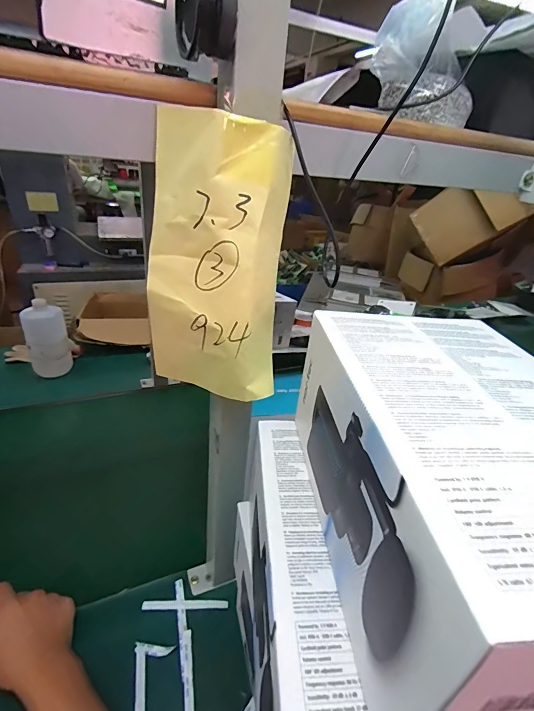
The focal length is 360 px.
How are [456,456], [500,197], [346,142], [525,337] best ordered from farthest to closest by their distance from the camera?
[500,197]
[525,337]
[346,142]
[456,456]

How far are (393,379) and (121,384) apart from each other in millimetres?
903

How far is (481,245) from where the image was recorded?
7.008ft

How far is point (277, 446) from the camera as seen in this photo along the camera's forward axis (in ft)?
1.053

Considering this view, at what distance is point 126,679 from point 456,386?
51.8 centimetres

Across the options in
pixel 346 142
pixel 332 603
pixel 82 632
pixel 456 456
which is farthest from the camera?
pixel 82 632

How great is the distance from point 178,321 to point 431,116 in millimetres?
358

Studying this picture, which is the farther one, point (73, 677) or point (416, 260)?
point (416, 260)

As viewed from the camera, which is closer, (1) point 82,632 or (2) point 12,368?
(1) point 82,632

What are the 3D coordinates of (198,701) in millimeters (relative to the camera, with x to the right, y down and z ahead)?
(-81, 409, 430)

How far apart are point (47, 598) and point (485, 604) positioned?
0.547 metres

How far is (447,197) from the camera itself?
212.0 centimetres

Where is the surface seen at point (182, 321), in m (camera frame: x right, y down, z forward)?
(-0.073, -0.029, 0.315)

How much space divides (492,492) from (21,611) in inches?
21.33

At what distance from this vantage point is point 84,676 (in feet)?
1.409

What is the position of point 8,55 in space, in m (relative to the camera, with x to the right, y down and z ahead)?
(-0.161, -0.187, 0.226)

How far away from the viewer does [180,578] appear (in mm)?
545

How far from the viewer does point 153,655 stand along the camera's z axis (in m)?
0.463

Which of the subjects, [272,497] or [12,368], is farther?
[12,368]

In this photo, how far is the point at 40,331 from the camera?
94.6cm

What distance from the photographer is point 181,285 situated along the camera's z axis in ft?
1.010

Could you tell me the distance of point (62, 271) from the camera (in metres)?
1.906

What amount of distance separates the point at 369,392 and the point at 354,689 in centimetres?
14.4
